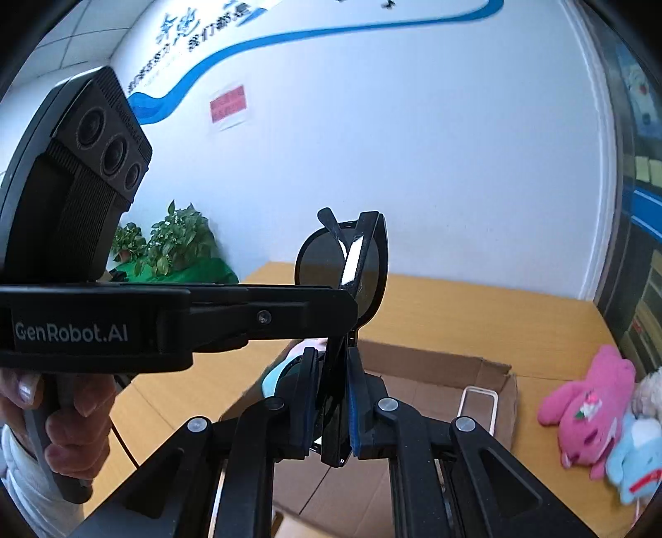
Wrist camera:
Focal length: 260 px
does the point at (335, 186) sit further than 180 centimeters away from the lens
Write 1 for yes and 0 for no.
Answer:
0
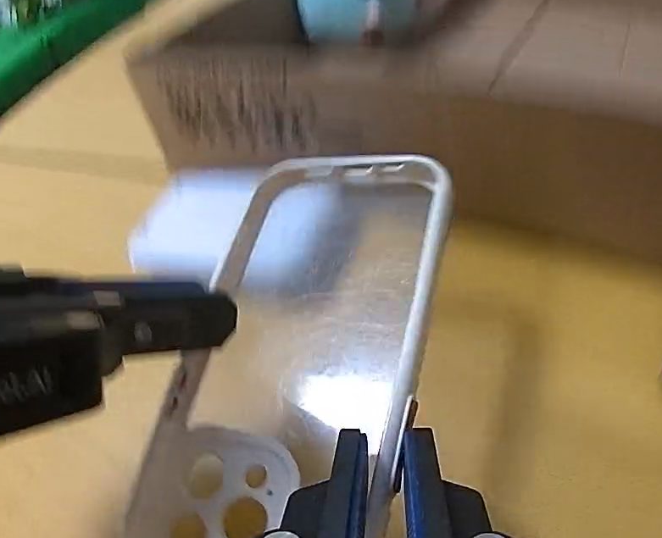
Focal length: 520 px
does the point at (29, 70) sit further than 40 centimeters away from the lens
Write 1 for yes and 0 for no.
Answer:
1
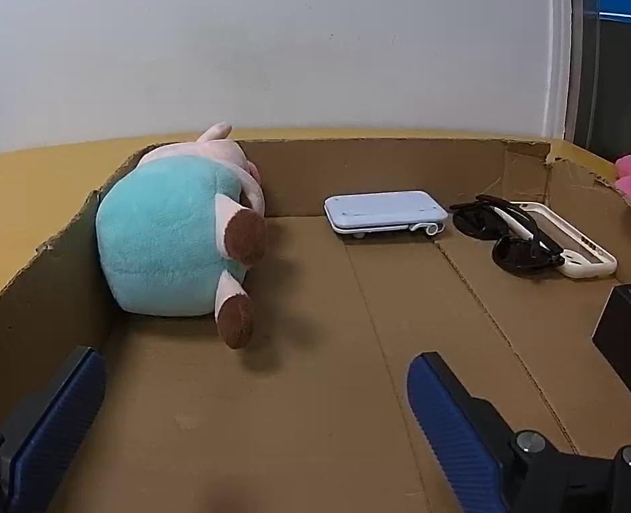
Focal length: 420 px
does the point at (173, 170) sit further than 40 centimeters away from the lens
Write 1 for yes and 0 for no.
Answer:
0
